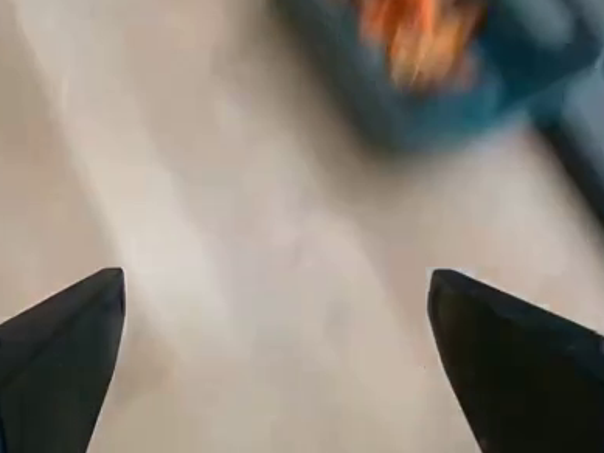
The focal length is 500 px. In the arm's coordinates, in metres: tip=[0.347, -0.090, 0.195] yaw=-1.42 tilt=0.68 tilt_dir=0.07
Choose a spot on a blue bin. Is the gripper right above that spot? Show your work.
Blue bin: pixel (430, 13)
Going straight down, the gripper lands at: (224, 337)
Offset right in the image ≈ 0.135 m
Offset up in the image ≈ 0.207 m
Image right, in the arm's axes = (cos(yaw), sin(yaw)) = (cos(-1.42), sin(-1.42)) = (0.150, -0.989)
Image up, in the arm's axes = (-sin(yaw), cos(yaw)) = (0.989, 0.150)
Move = offset right * image right + offset up * image up = 0.135 * (0.150, -0.989) + 0.207 * (0.989, 0.150) = (0.225, -0.102) m
New position = tip + move = (0.347, -0.090) + (0.225, -0.102) = (0.572, -0.192) m
Distance to move = sqrt(0.225^2 + (-0.102)^2) = 0.247 m
Lined up (within 0.02 m)? 0.247 >= 0.02, so no
